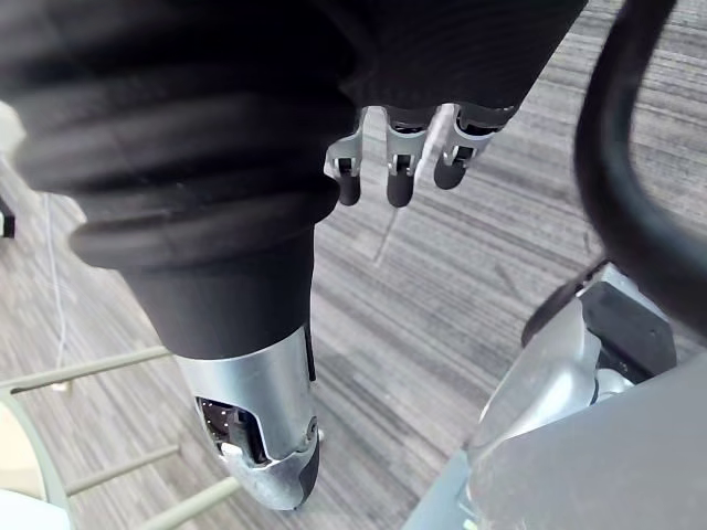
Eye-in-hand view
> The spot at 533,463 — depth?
12.5 cm.
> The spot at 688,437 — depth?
8.7 cm.
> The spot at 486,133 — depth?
11.0 cm.
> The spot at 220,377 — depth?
6.3 cm.
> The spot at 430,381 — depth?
52.1 cm.
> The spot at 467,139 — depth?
11.6 cm.
